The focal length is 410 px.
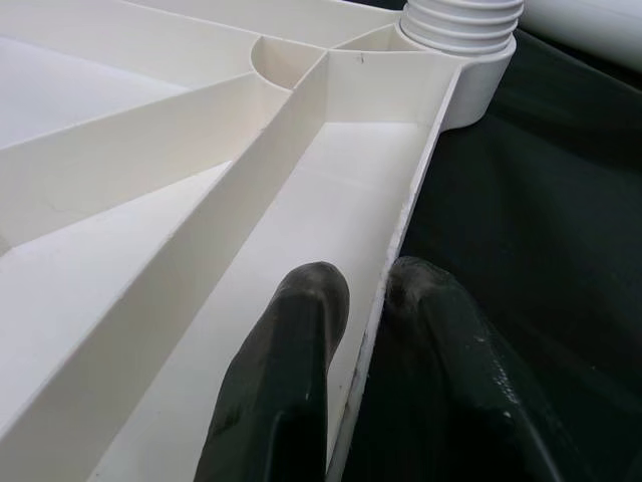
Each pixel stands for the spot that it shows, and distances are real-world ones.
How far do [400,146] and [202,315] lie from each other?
13.2 centimetres

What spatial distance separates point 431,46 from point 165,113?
0.130 m

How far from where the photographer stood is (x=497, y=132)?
0.235 m

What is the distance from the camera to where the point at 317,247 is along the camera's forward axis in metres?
0.169

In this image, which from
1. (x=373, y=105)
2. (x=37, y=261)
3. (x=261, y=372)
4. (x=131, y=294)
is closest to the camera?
(x=261, y=372)

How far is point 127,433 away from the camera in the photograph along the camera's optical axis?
0.385 feet

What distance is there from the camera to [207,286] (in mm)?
148

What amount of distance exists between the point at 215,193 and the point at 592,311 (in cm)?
14.7

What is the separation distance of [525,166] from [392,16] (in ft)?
0.373

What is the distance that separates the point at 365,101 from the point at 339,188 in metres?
0.060

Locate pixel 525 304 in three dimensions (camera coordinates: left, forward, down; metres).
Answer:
(-0.077, 0.156, 0.025)

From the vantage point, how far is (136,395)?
0.122 meters

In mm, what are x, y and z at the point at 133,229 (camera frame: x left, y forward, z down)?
(80, 171, -4)

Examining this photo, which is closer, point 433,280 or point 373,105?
point 433,280

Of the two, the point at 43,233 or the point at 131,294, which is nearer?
the point at 131,294

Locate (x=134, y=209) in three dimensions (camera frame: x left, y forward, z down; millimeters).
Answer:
(84, 180, -13)

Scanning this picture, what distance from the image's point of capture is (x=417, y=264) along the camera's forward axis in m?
0.086

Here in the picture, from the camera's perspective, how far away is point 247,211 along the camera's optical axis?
0.166 metres

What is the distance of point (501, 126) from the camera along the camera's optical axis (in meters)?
0.239

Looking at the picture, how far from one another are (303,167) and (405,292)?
13.4 centimetres

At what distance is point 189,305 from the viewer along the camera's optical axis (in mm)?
139

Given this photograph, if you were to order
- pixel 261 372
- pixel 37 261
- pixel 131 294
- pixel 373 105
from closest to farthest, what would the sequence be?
pixel 261 372 < pixel 131 294 < pixel 37 261 < pixel 373 105

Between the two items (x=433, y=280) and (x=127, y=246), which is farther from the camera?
(x=127, y=246)
